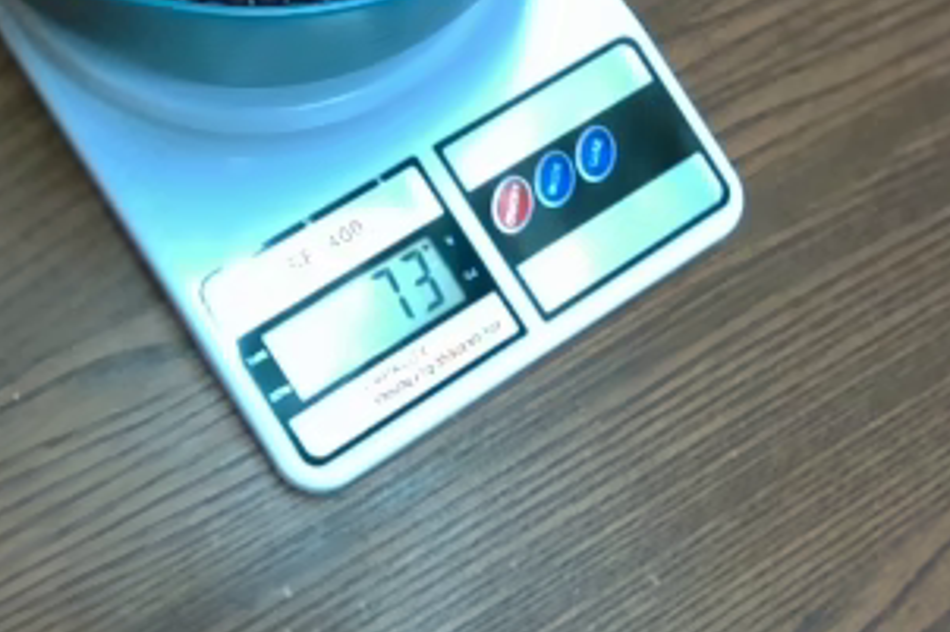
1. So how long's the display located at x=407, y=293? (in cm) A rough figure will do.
5 cm
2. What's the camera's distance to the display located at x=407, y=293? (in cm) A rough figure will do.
27 cm
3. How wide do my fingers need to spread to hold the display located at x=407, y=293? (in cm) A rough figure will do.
2 cm
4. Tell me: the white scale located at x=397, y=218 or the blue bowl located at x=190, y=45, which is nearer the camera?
the blue bowl
